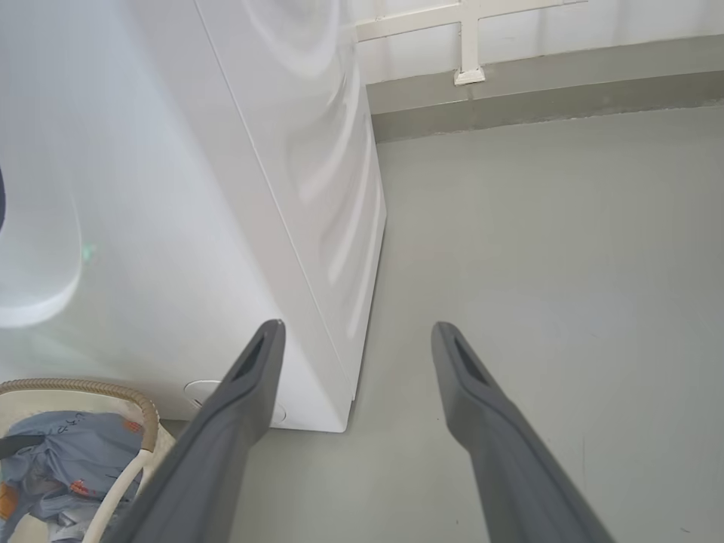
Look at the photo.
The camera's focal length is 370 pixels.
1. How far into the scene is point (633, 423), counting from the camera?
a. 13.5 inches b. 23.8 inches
a.
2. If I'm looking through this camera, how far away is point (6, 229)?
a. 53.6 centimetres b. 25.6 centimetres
b.
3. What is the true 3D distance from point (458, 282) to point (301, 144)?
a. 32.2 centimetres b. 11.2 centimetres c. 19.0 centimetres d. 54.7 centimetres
a.
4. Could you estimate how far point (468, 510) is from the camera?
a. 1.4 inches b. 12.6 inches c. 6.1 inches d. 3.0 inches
b.
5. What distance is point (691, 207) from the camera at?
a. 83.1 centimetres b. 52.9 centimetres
b.
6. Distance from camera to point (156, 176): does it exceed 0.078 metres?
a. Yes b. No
a.
